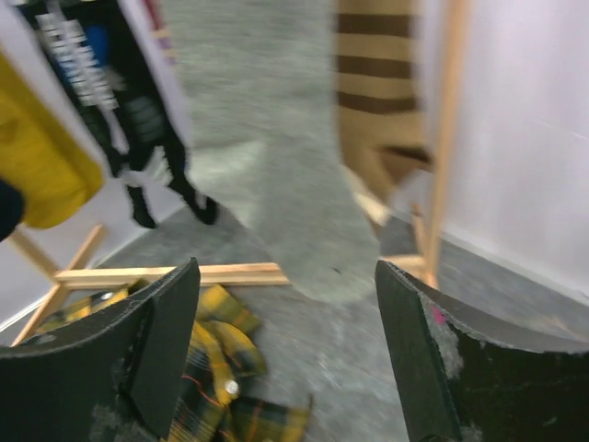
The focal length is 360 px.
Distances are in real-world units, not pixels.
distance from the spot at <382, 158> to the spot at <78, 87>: 0.385 metres
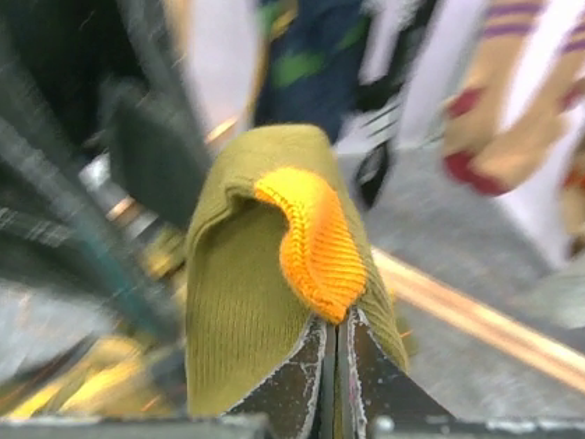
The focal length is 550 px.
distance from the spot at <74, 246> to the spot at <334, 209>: 0.069 metres
